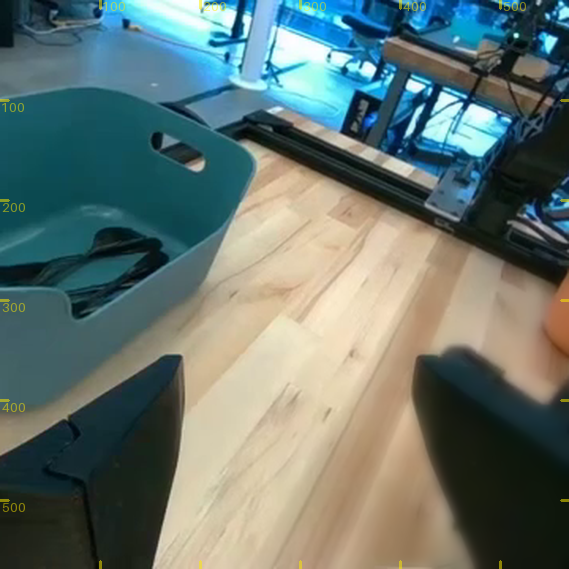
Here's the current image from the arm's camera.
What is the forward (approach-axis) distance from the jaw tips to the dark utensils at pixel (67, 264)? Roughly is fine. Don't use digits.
Three hundred eleven millimetres
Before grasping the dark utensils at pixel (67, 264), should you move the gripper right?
Nope
